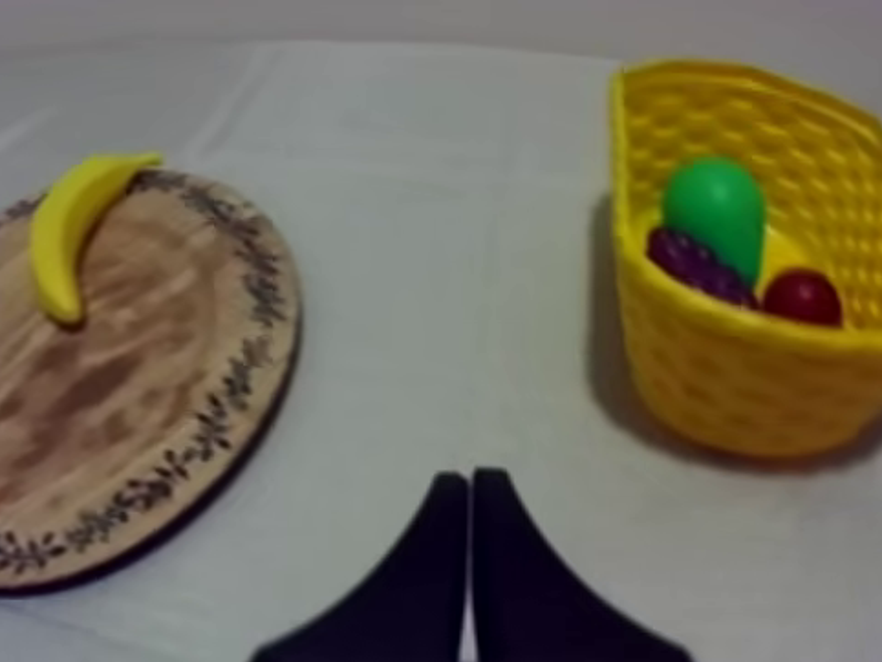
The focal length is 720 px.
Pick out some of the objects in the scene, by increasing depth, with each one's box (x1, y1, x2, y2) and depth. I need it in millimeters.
purple toy grapes: [648, 227, 758, 309], 341 mm
red toy fruit: [761, 269, 842, 327], 361 mm
yellow toy banana: [29, 154, 161, 326], 374 mm
green toy vegetable: [662, 157, 767, 287], 389 mm

